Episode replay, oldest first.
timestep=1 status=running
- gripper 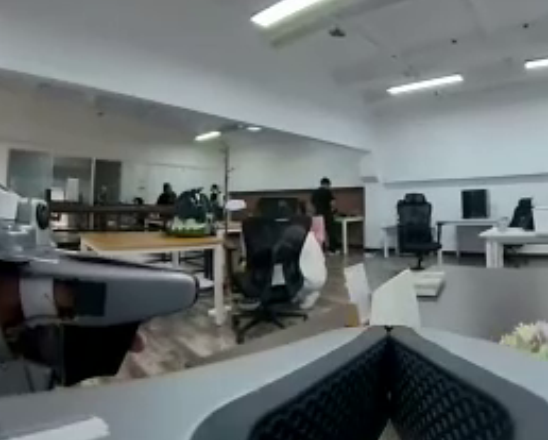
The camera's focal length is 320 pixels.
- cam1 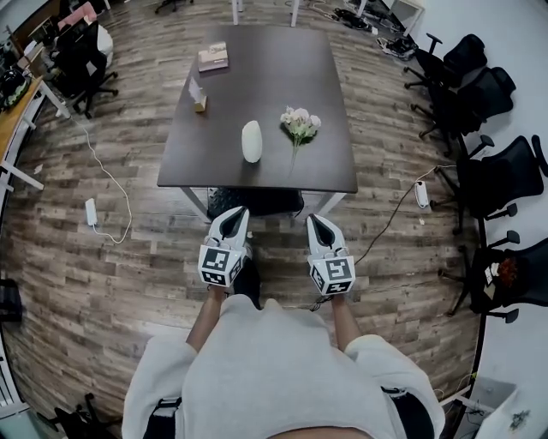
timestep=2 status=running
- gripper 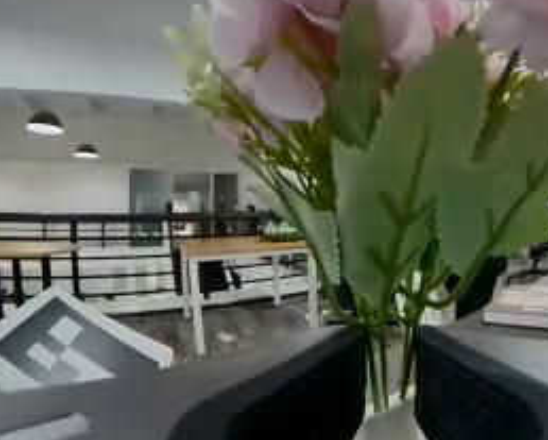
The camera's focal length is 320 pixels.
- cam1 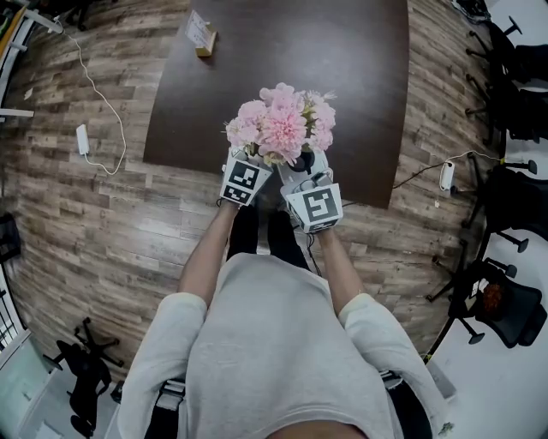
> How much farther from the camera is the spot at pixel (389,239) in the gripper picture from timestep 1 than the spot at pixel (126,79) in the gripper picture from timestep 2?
2.45 m
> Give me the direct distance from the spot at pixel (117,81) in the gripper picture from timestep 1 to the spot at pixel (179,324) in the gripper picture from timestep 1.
approximately 2.45 m
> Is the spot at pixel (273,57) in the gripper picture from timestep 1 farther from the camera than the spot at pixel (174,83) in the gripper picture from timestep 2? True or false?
true
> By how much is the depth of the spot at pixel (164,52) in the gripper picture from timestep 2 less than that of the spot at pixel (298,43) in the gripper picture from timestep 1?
1.07 m
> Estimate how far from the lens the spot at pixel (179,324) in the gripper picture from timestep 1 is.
approximately 2.92 m
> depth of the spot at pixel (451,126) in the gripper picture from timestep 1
approximately 4.80 m
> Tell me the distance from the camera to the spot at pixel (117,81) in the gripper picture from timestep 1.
approximately 3.28 m
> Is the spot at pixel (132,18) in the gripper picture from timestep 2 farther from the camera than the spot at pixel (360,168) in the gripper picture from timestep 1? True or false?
false
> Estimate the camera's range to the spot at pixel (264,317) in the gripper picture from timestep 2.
approximately 3.10 m
